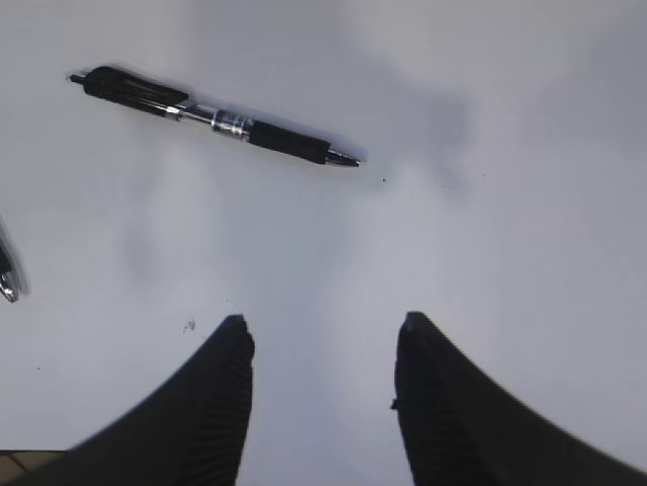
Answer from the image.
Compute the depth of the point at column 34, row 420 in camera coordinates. 28.8 centimetres
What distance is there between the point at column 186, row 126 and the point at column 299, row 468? 19.2 centimetres
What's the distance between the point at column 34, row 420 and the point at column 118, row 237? 12.4 centimetres
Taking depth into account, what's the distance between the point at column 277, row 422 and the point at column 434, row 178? 15.5 centimetres
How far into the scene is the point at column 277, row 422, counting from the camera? 27.0 centimetres
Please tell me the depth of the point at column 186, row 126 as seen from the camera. 24.9 centimetres
